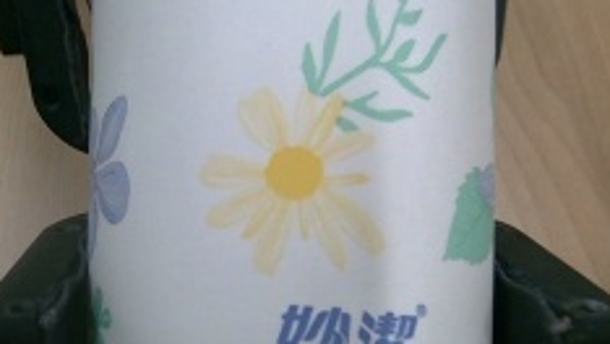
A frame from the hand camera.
Input: How far does the cup at 290,235 sit from point 460,254?
Output: Roughly 0.022 m.
Input: The cup at 290,235 and point 577,74: how much farther off is the second one?
Output: Roughly 0.170 m.
Input: Work out how far point 460,254 is from the camera's viewpoint.
Output: Roughly 0.072 m.
Input: Taking point 434,74 as the closer one, how much farther is point 525,61?
Output: Roughly 0.166 m.
Input: Guess how far point 277,308 is from the lens.
Output: Roughly 0.064 m.
Input: How far from the camera would you say point 462,217 is?
Output: Roughly 0.073 m.
Input: Report the depth value at point 400,327.
Output: Roughly 0.067 m.
